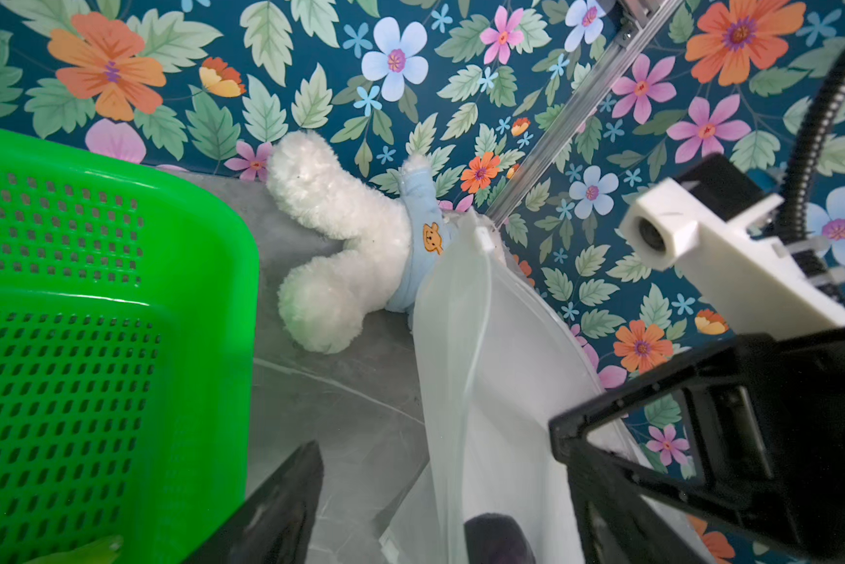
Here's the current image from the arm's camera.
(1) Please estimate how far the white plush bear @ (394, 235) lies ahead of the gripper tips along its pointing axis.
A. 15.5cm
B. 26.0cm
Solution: B. 26.0cm
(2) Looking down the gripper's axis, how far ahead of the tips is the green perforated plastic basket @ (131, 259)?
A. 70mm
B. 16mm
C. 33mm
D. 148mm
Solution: D. 148mm
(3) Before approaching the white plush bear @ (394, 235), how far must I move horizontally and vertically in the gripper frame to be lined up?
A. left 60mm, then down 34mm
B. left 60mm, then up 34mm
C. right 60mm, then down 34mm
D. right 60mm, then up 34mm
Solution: A. left 60mm, then down 34mm
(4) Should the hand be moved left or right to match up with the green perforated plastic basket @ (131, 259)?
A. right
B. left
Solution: B. left
